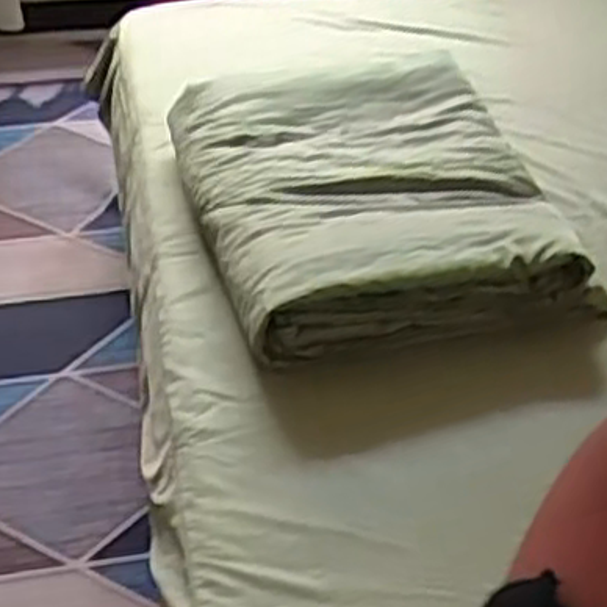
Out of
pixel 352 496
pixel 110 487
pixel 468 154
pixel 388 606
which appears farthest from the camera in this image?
pixel 110 487

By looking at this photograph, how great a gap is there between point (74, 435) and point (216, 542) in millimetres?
994

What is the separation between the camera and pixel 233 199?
179.7 cm

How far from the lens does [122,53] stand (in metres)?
2.612

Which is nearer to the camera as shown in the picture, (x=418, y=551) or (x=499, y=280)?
(x=418, y=551)

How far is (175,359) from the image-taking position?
1677mm

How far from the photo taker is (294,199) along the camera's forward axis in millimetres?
1775

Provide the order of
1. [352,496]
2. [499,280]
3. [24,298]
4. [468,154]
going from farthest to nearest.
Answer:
[24,298]
[468,154]
[499,280]
[352,496]

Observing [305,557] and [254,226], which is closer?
[305,557]

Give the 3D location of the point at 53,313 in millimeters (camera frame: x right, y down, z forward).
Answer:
(-605, 26, 2669)

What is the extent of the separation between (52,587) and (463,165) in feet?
3.383

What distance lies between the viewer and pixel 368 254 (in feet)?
5.300

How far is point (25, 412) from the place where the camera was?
236.0 centimetres

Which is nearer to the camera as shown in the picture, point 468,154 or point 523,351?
point 523,351

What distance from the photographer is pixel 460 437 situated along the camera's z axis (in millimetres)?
1522

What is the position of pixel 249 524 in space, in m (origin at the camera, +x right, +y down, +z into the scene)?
(-0.069, 0.284, 1.383)

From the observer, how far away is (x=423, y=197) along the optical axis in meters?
1.738

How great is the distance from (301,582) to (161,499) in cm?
30.6

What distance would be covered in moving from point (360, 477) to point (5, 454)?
1.062 metres

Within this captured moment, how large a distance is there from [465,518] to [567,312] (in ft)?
1.388

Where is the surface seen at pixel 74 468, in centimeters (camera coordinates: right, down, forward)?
(-46.2, 33.4, 220.0)

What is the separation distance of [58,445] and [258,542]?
39.64 inches

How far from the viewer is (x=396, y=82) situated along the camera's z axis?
204.2 centimetres
